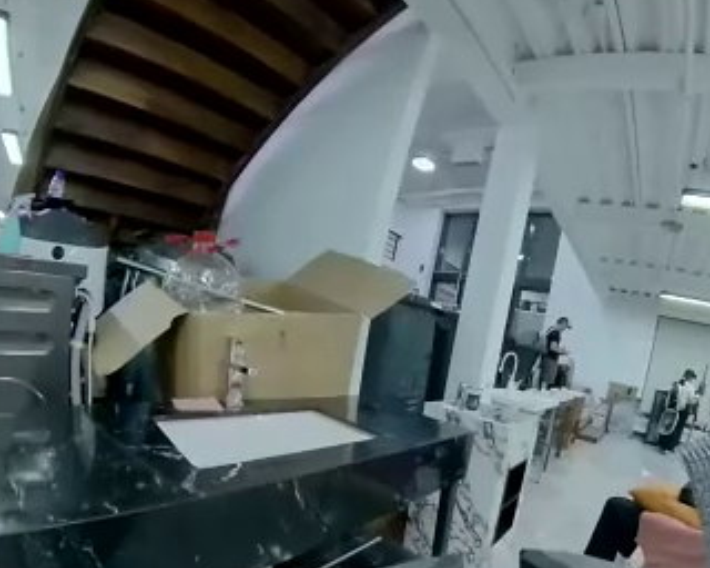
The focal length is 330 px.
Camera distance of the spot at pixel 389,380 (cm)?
It's about 171.2 cm away.

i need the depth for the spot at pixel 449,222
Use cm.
Approximately 500.4 cm.

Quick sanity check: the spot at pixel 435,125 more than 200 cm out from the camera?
Yes.

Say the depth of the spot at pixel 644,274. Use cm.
The depth is 365.0 cm.

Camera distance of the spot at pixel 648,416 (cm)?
Depth: 330.5 cm.

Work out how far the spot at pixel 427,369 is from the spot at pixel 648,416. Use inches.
About 163.4 in.

